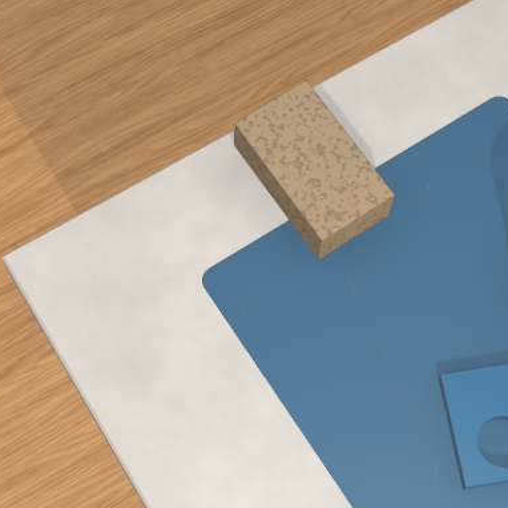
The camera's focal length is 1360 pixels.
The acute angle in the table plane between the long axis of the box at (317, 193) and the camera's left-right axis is 56 deg.
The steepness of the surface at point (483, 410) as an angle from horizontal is 0 deg.
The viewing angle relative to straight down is 21 deg.
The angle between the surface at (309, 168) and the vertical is 90 deg.
